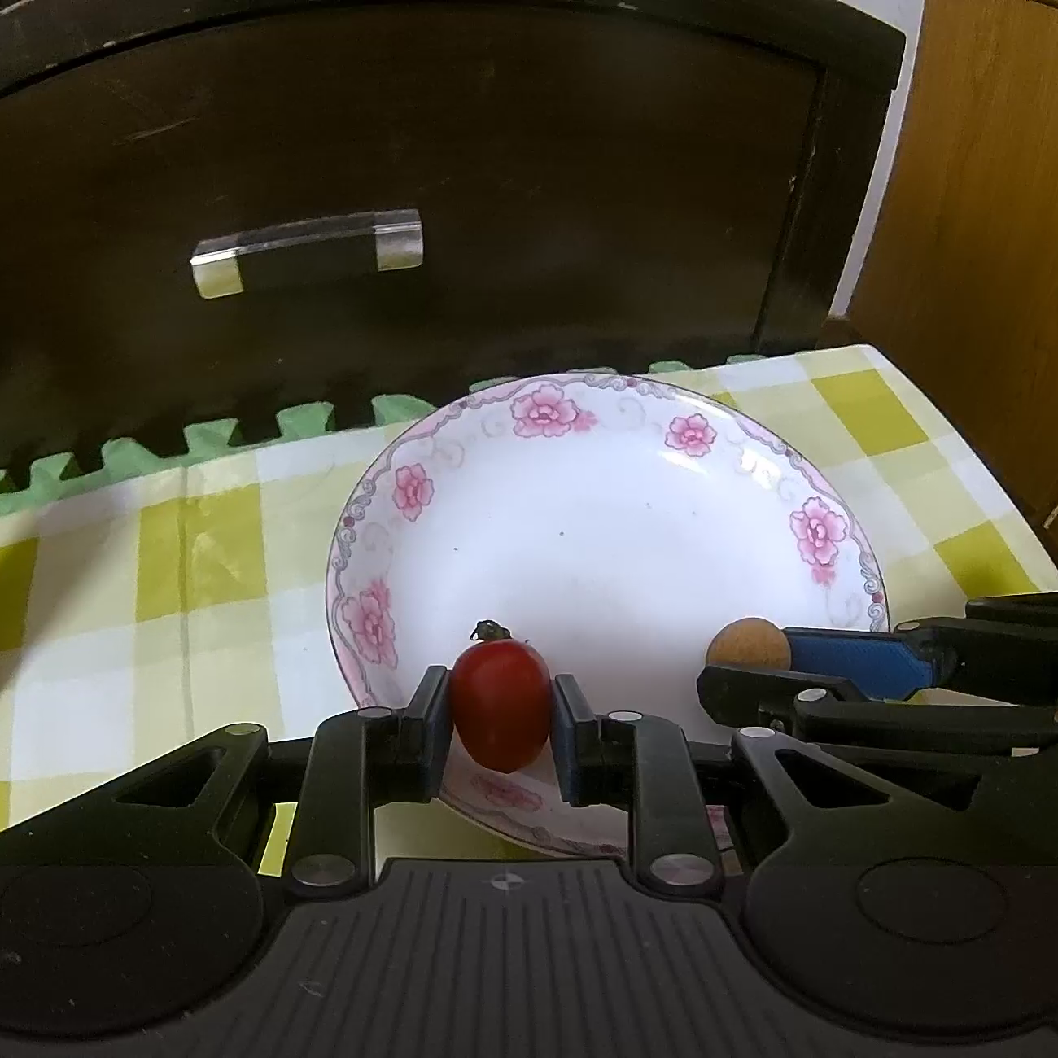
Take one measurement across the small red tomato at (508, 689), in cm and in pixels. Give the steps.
Actual size ≈ 3.1 cm
Endpoints: (470, 755), (533, 647)
Size in the image = √((533 − 470)² + (755 − 647)²) = 125 px
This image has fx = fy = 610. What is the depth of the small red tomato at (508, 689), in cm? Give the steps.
Depth = focal length × actual size ÷ size in the image = 610 × 3.1 ÷ 125 = 15.1 cm
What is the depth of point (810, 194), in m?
0.238
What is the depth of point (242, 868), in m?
0.058
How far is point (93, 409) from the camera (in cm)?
23.8
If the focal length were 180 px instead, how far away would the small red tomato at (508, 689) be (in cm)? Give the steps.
Depth = focal length × actual size ÷ size in the image = 180 × 3.1 ÷ 125 = 4.5 cm
